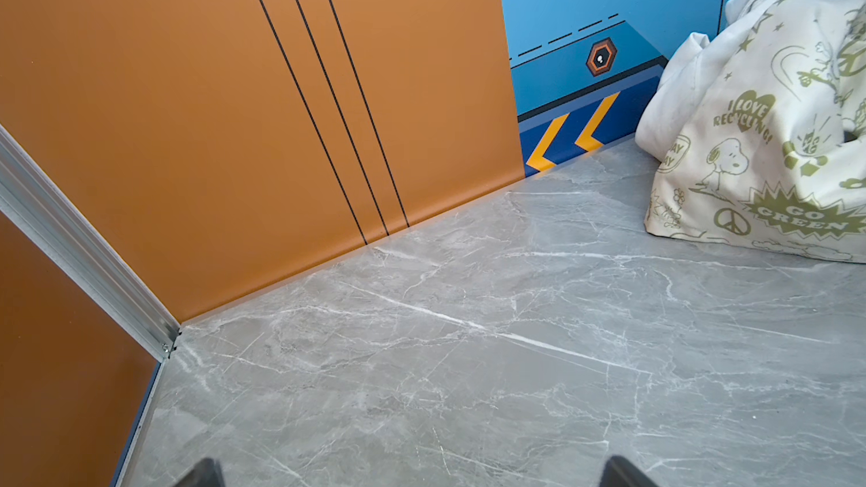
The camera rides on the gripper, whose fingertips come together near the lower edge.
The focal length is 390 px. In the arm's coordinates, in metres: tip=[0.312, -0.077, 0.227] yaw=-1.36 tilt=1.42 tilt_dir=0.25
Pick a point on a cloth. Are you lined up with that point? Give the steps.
Cloth: at (810, 124)
Where the gripper would land, going straight down: below the picture
Gap right in the picture ≈ 0.292 m
Gap up in the picture ≈ 0.242 m
Picture right, in the arm's axes = (cos(yaw), sin(yaw)) = (cos(-1.36), sin(-1.36)) = (0.209, -0.978)
Picture up, in the arm's axes = (-sin(yaw), cos(yaw)) = (0.978, 0.209)
Move = gap right * picture right + gap up * picture up = 0.292 * (0.209, -0.978) + 0.242 * (0.978, 0.209) = (0.298, -0.235) m
Goal = tip + move = (0.312, -0.077) + (0.298, -0.235) = (0.610, -0.312) m
Length of the move = sqrt(0.298^2 + (-0.235)^2) = 0.380 m
Lined up (within 0.02 m)? 0.380 >= 0.02, so no
